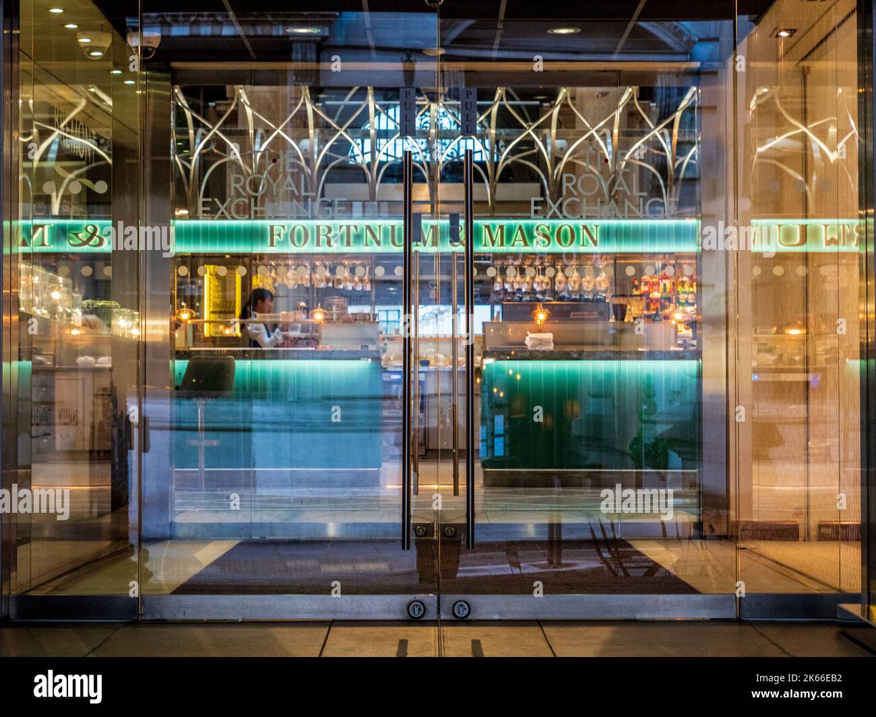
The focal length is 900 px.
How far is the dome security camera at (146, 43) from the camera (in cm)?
497.3
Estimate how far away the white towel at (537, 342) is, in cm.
502.3
